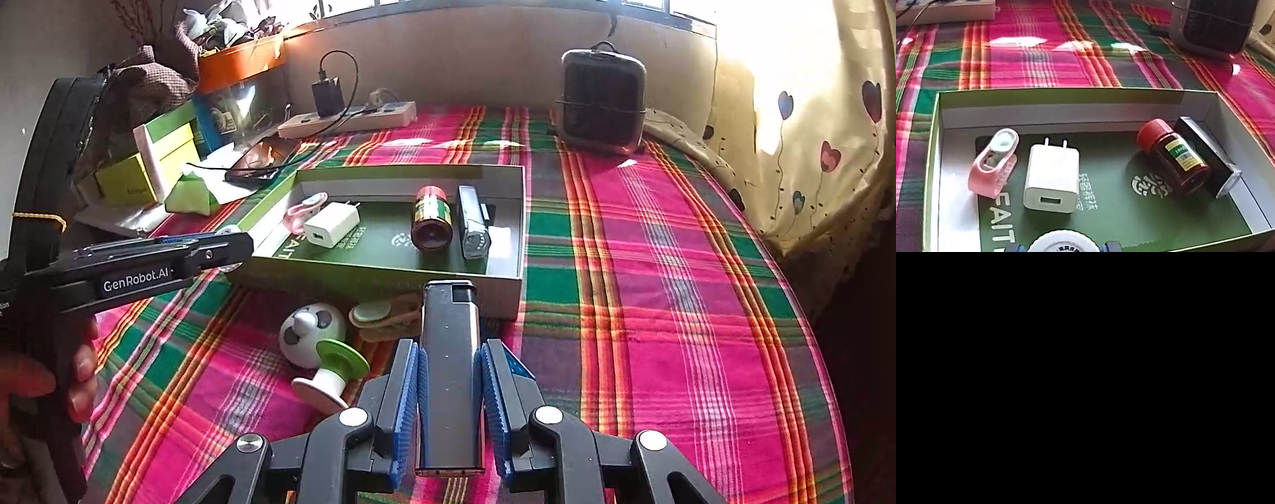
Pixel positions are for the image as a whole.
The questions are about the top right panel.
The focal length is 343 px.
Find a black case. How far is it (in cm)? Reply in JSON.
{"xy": [1208, 156], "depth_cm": 23.7}
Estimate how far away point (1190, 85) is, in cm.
36.3
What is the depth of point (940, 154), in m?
0.228
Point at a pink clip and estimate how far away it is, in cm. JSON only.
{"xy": [994, 166], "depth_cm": 21.2}
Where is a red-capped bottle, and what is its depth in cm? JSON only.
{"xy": [1172, 162], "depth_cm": 22.5}
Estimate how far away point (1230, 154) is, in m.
0.272
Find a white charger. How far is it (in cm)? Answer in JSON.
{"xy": [1052, 177], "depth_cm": 20.6}
